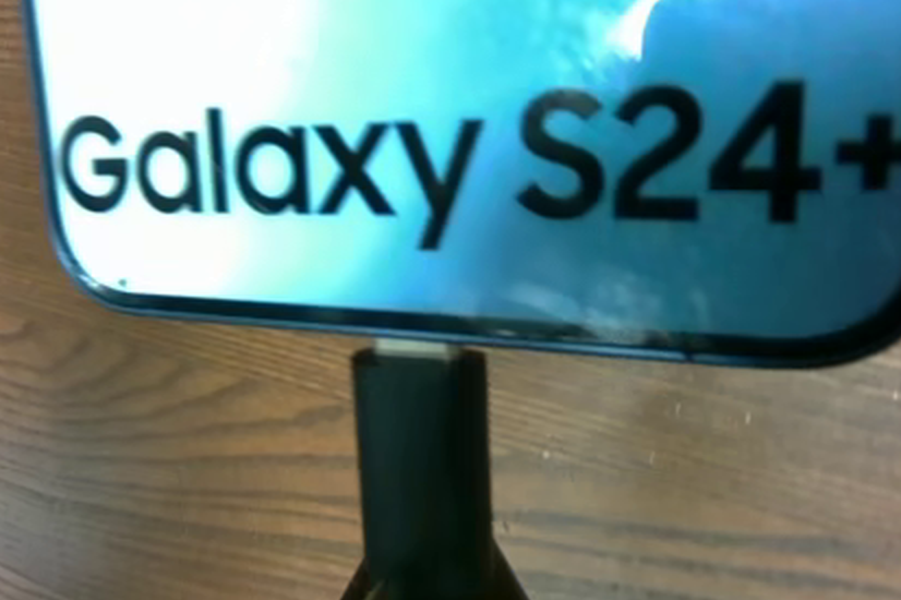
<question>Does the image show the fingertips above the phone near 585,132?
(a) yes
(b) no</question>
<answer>b</answer>
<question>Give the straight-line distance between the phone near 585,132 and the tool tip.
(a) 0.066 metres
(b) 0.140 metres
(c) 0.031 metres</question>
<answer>a</answer>
